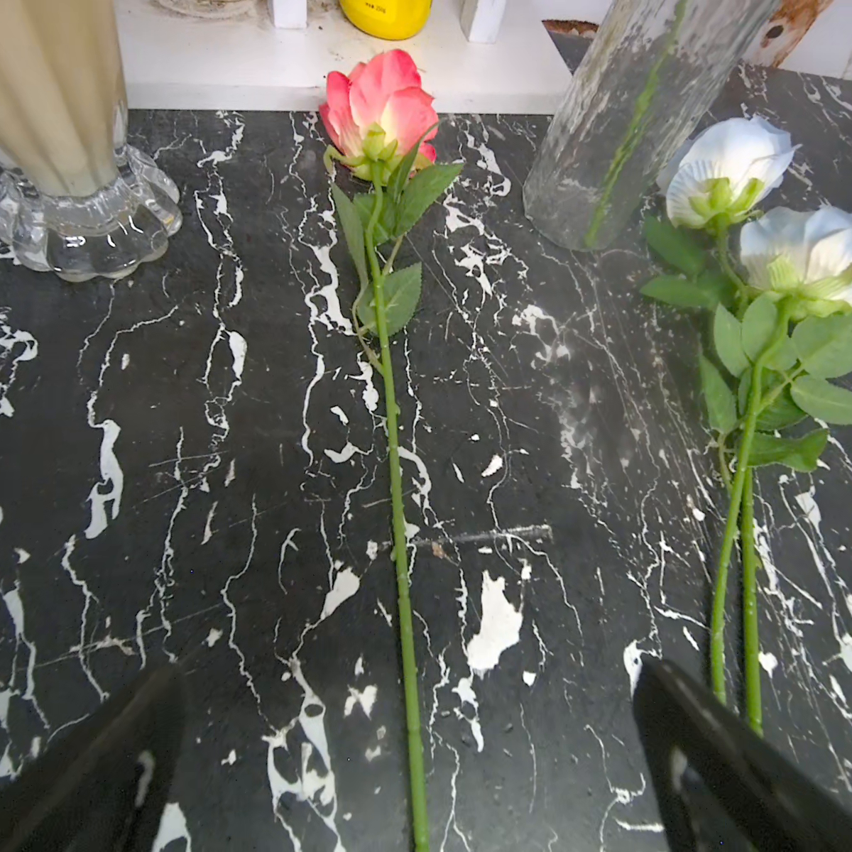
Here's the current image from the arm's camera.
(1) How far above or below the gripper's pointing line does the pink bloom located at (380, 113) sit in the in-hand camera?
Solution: Up: 0.110 metres
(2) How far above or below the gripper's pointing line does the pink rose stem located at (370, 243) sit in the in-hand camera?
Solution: Up: 0.045 metres
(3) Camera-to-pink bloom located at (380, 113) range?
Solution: ~0.290 metres
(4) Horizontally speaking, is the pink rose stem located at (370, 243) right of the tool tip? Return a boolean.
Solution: False
